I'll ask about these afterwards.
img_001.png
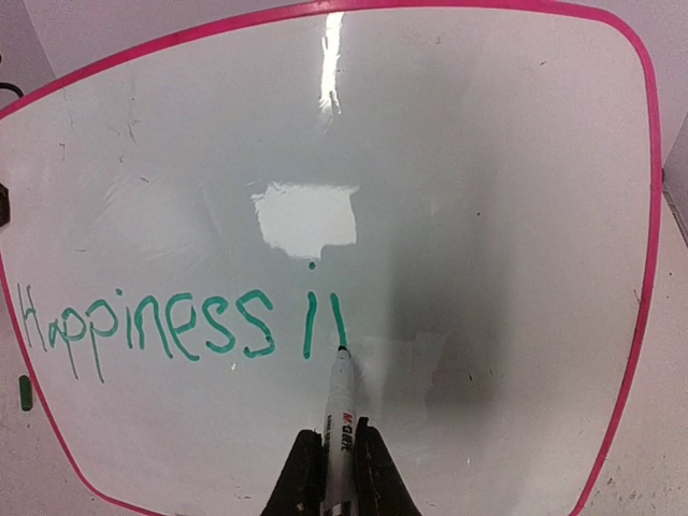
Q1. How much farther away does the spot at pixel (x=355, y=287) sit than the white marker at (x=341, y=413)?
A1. 4.6 centimetres

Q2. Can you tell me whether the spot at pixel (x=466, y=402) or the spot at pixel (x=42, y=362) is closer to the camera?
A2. the spot at pixel (x=466, y=402)

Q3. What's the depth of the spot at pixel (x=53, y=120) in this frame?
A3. 14.1 centimetres

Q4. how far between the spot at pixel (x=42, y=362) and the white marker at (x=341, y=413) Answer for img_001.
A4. 20.9 centimetres

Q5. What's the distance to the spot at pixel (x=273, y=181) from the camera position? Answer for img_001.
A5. 13.5 centimetres

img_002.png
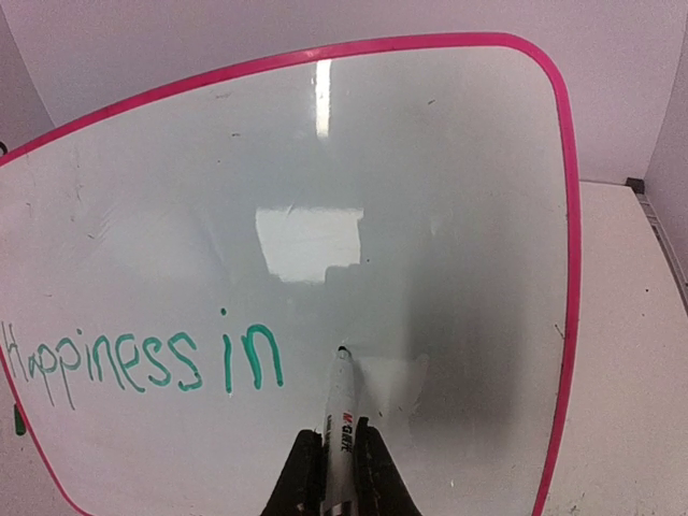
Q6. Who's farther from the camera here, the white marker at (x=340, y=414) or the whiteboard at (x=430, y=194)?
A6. the whiteboard

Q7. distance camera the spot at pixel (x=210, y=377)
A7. 16.2 centimetres

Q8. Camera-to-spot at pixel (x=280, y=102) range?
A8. 13.4 centimetres

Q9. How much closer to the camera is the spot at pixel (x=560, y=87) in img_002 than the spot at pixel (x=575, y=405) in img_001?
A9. 2.3 centimetres

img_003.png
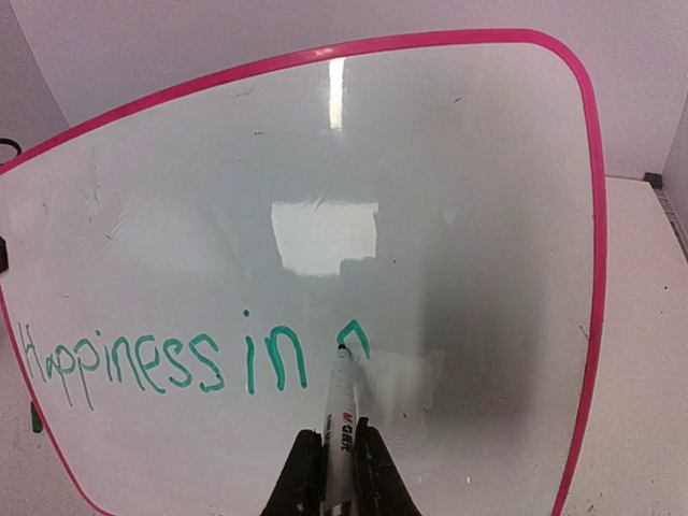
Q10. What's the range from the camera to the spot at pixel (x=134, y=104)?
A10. 14.4 centimetres

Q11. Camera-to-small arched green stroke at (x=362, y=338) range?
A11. 14.7 centimetres

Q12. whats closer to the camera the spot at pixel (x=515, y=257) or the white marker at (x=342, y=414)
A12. the white marker at (x=342, y=414)

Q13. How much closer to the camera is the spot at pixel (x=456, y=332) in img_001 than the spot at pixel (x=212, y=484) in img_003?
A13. 4.2 centimetres

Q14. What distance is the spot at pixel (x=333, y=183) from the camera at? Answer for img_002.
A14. 13.8 centimetres

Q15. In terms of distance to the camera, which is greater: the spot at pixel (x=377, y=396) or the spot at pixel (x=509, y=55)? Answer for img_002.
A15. the spot at pixel (x=377, y=396)

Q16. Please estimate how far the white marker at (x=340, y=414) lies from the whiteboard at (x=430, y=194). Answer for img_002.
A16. 8.4 centimetres

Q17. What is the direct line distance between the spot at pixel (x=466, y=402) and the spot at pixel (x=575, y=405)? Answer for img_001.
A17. 5.7 centimetres

